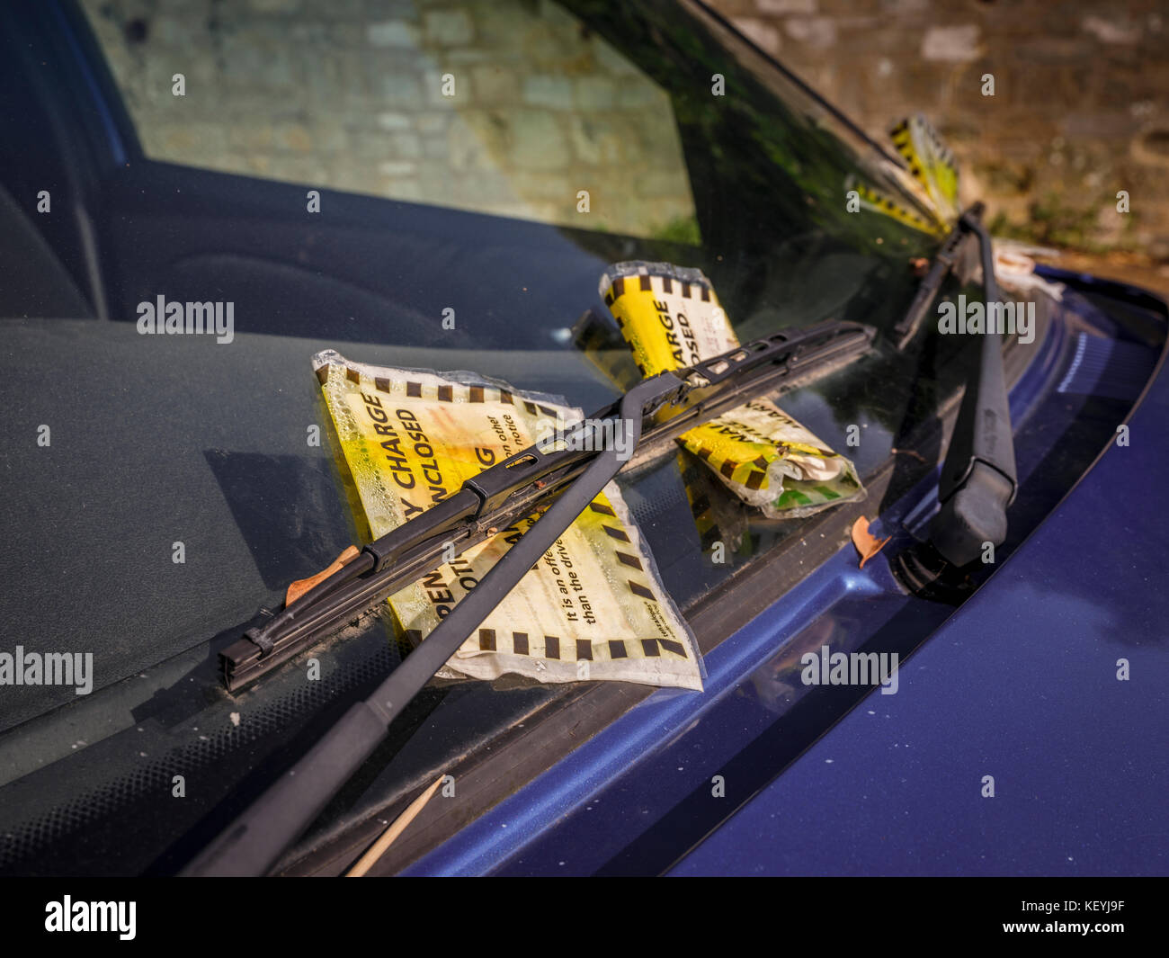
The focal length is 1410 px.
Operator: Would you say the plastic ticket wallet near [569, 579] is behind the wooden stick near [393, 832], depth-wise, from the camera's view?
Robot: yes
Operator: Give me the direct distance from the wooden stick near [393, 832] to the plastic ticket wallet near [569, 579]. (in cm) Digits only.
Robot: 17.9
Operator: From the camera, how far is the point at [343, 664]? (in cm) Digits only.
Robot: 68.4
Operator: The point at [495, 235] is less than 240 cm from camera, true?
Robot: yes
